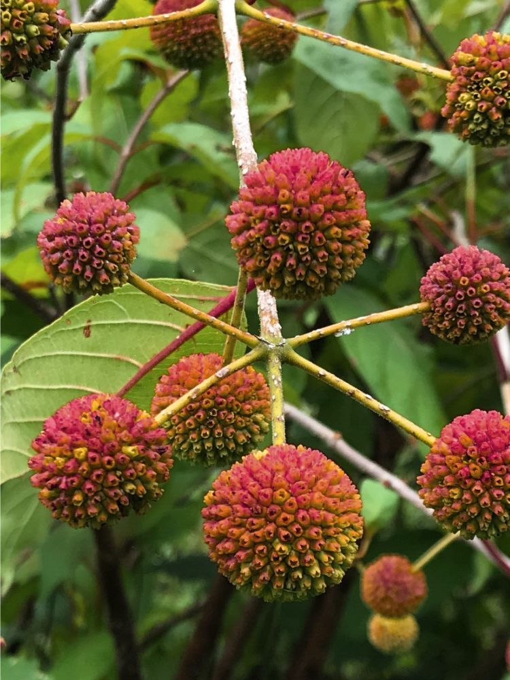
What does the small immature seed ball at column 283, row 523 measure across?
Approximately 1.9 centimeters.
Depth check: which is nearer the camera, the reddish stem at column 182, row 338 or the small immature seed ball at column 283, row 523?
The small immature seed ball sits closer.
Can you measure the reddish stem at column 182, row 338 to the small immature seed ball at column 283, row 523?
I'd say 4.4 centimeters.
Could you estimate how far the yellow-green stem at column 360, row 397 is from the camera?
16.5 centimeters, roughly.
